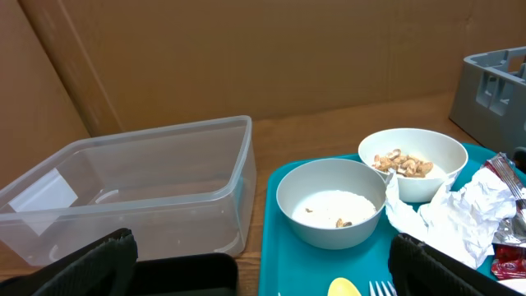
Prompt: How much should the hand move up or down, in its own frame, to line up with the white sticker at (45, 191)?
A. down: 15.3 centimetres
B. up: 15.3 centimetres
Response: A

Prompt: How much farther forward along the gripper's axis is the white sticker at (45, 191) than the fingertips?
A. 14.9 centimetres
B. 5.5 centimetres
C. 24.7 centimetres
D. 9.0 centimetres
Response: C

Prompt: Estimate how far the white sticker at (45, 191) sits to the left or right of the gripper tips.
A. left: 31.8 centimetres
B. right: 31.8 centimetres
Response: A

